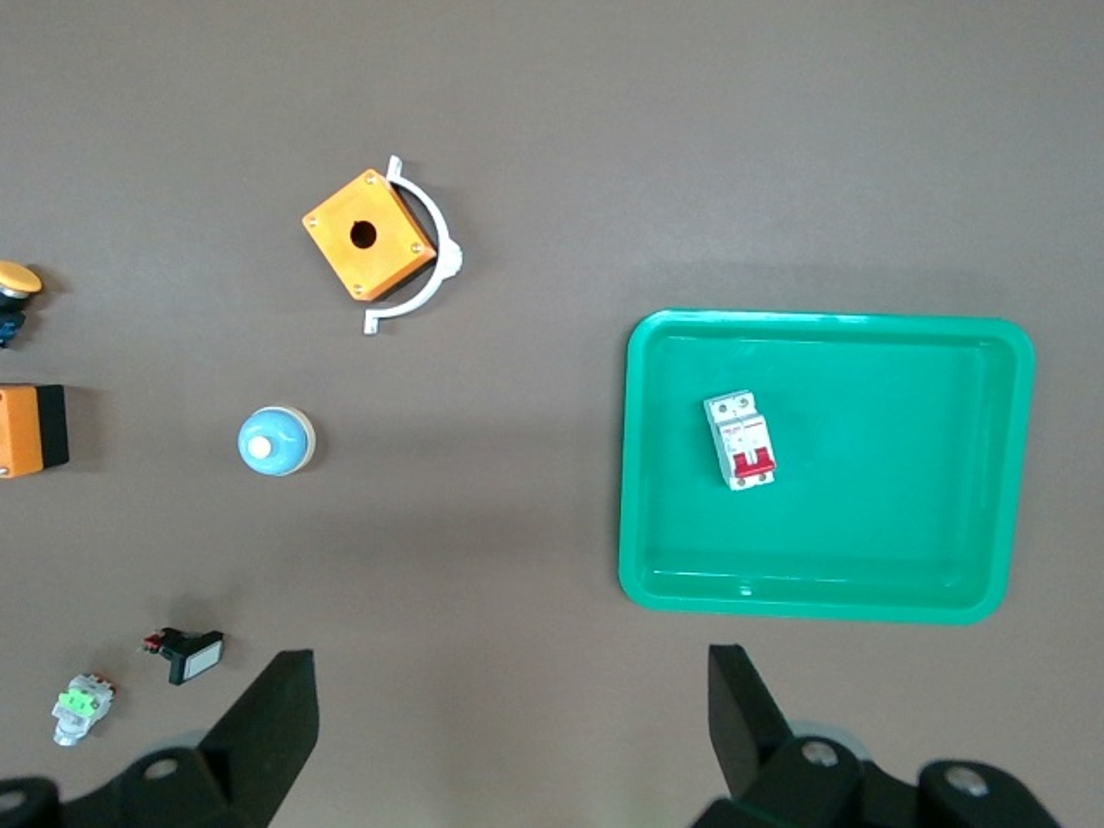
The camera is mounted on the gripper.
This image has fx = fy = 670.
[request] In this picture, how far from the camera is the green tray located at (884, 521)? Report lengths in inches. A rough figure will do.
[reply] 23 in
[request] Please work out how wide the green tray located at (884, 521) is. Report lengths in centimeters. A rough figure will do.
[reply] 33 cm
